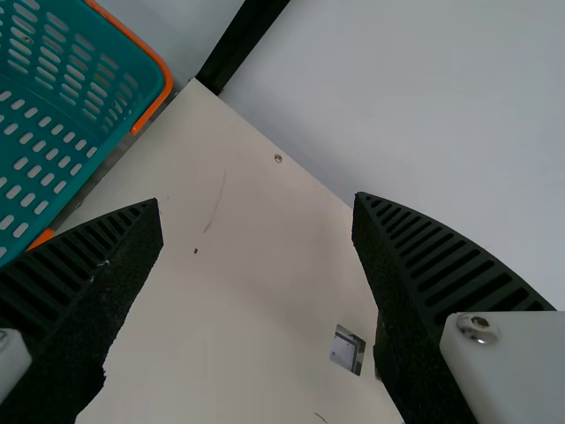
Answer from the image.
The depth of the spot at (31, 183) is 43.9 cm.
From the camera's viewpoint, the closer of the spot at (410, 50) and the spot at (307, 271) is the spot at (410, 50).
The Euclidean distance from the spot at (243, 330) to the spot at (410, 50) measures 40.4 cm.
In this photo, of the spot at (243, 330) and the spot at (508, 170), the one closer to the camera is the spot at (243, 330).
From where the picture was taken, the spot at (389, 157) is about 56.1 cm away.
